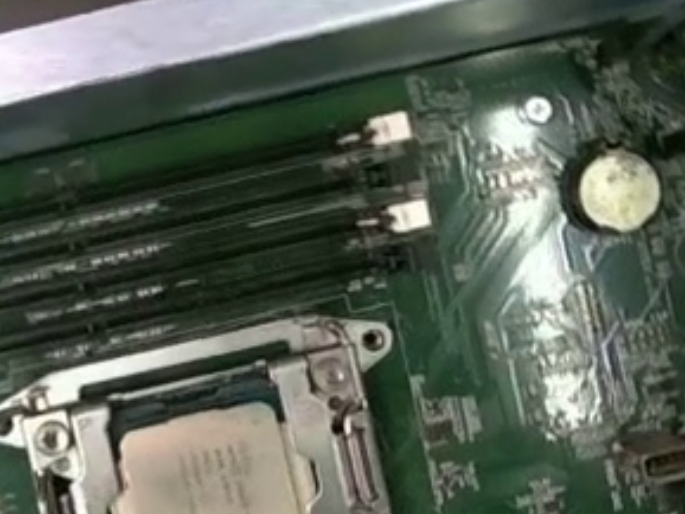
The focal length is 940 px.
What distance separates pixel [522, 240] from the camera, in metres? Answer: Looks like 0.246 m.
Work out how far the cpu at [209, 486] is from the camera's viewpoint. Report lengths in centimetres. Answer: It's about 22.8 cm away.
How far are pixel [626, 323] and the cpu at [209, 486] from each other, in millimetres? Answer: About 113 mm.
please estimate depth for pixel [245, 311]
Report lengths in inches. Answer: It's 9.2 in away.
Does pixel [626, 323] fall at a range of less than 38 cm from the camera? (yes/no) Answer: yes
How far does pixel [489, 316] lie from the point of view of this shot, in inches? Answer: 9.7 in.
